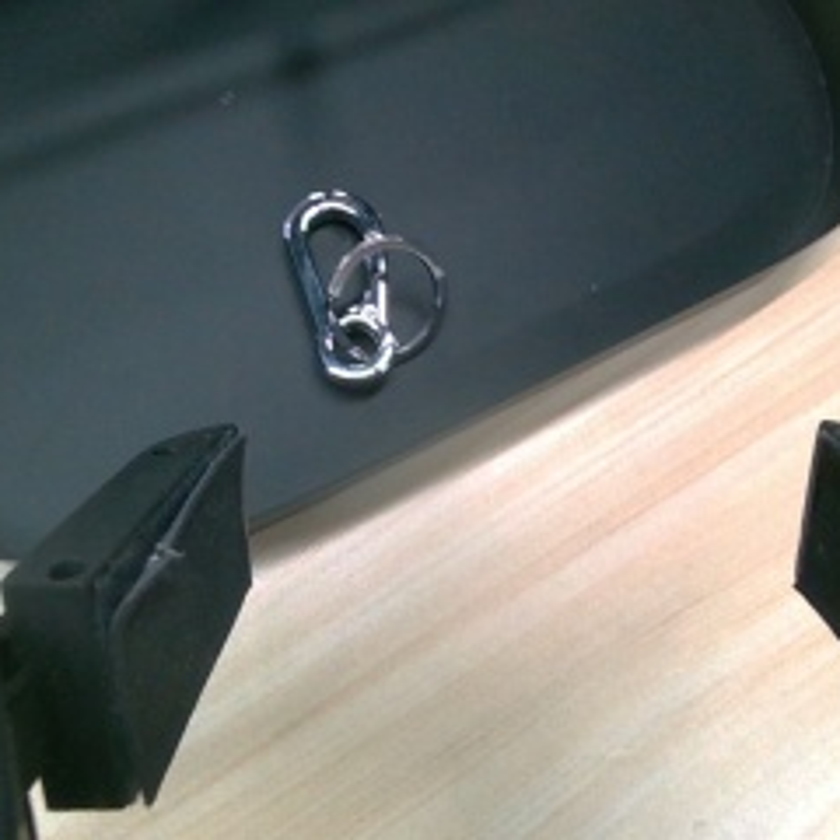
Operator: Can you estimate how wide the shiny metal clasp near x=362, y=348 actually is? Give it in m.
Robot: 0.034 m.
